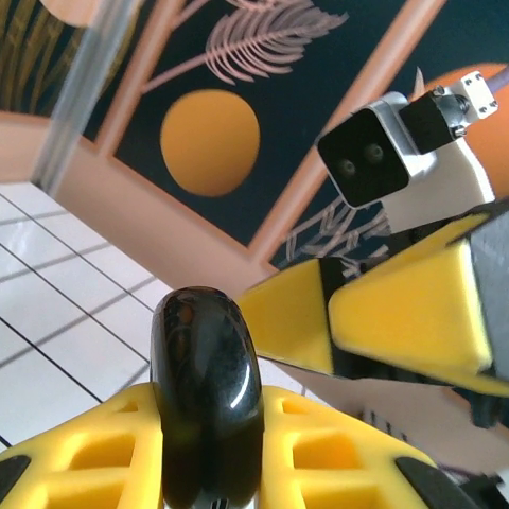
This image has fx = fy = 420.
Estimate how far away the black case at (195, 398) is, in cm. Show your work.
True span: about 1.8 cm
Endpoints: (158, 403), (261, 391)
Apparent span = sqrt((261 - 158)^2 + (403 - 391)^2) = 104 px
Distance = focal length * true span / apparent span = 420 * 1.8 / 104 = 7.3 cm
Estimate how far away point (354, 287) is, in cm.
11.9
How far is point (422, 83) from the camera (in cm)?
59.1
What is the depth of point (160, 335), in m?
0.083
